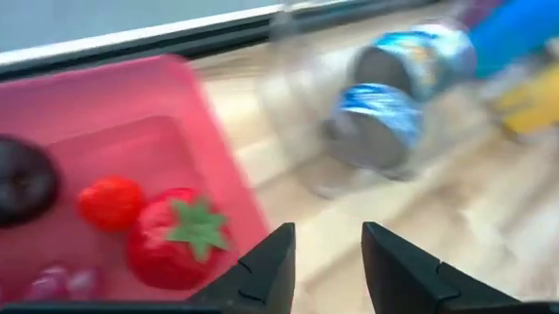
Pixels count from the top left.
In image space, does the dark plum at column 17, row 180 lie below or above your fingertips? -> The dark plum at column 17, row 180 appears above the fingertips in the image.
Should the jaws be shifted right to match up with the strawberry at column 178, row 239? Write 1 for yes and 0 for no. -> 0
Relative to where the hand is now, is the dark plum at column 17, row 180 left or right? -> Pretty sure it's left.
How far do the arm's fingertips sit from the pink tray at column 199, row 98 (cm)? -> It's 15.8 cm.
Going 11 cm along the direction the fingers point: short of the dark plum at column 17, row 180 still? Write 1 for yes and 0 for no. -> 0
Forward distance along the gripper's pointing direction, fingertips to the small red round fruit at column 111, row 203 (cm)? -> Around 8.1 cm to go.
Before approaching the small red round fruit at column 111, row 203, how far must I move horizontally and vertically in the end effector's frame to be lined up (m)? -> Move the gripper 0.129 m left and 0.026 m down.
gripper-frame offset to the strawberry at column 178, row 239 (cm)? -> The hand-frame displacement from the fingertips to the strawberry at column 178, row 239 is 8.5 cm left, 4.4 cm down and 6.8 cm forward.
